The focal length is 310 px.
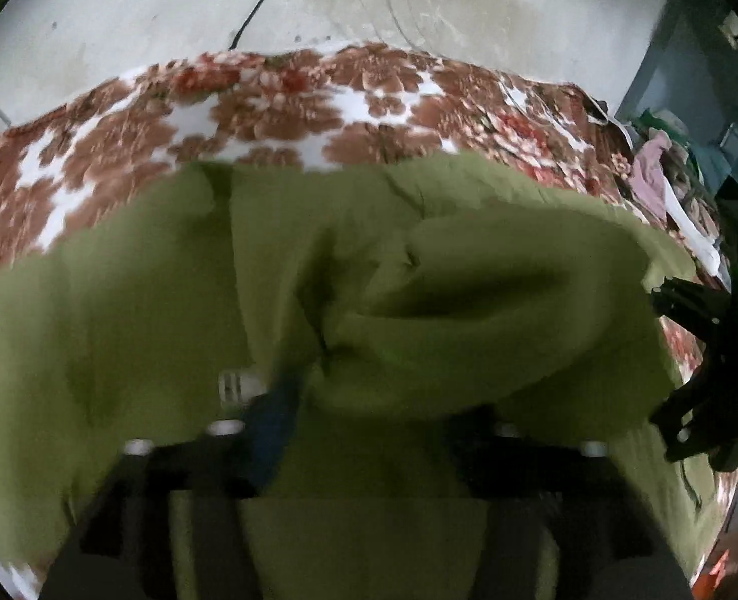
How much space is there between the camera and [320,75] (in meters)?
0.47

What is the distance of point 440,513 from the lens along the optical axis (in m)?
0.17

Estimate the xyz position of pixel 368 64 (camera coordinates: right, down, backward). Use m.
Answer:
(0.000, -0.477, -0.496)

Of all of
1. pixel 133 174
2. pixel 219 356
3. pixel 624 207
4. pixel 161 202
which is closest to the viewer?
pixel 219 356

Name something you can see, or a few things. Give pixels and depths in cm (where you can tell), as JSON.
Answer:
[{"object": "pale stained wall", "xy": [411, 7]}, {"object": "large olive-green garment", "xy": [108, 325], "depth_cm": 17.8}]

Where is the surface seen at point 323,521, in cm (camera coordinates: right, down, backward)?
(-2.7, 13.6, -15.3)

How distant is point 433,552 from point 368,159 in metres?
0.42

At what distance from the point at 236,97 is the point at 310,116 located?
131mm

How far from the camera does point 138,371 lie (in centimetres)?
17.0

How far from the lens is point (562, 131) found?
625mm

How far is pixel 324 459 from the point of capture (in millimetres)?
175

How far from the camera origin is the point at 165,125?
1.098 ft

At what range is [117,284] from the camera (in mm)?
196

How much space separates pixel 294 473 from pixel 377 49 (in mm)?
732

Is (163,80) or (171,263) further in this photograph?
(163,80)

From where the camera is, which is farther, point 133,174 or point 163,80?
point 163,80

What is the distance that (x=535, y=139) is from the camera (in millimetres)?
558

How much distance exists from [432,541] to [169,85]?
0.70 m
